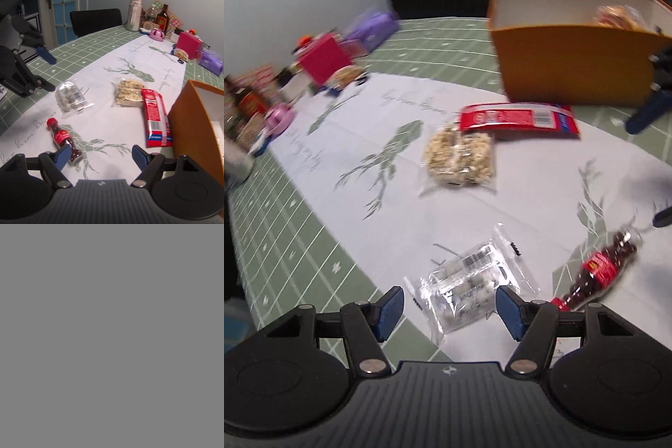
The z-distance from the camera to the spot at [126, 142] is 24.0 cm.
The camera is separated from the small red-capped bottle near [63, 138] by 19.8 cm.
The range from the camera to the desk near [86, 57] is 42.6 cm.
